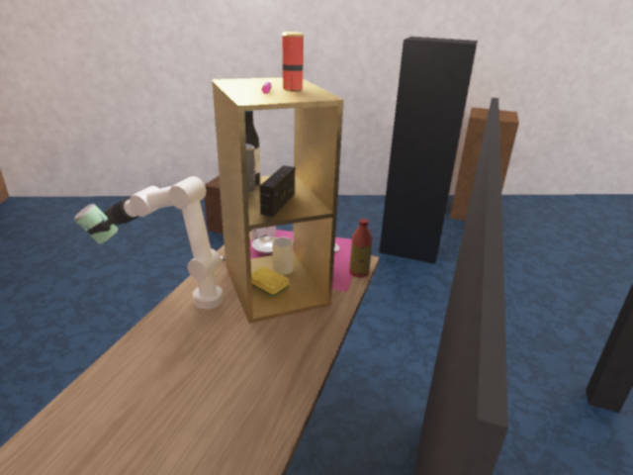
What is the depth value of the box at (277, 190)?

1.2 metres

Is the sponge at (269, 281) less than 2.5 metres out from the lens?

yes

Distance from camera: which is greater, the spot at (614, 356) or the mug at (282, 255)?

the spot at (614, 356)

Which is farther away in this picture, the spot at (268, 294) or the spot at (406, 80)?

the spot at (406, 80)

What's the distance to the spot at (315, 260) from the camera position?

1.4 metres

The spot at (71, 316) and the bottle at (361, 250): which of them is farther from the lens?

the spot at (71, 316)

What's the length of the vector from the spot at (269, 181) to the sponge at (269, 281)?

0.4 metres

